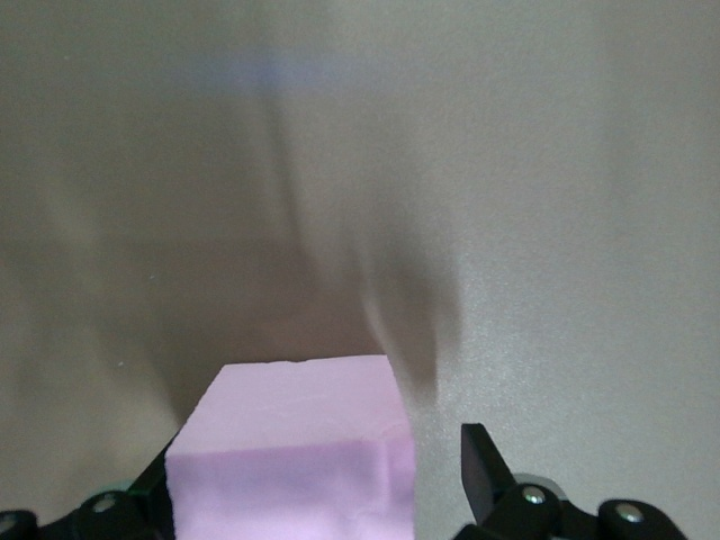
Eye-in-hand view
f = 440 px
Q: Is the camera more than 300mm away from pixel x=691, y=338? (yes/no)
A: no
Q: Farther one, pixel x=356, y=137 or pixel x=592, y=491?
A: pixel x=592, y=491
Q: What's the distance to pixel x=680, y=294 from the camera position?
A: about 167mm
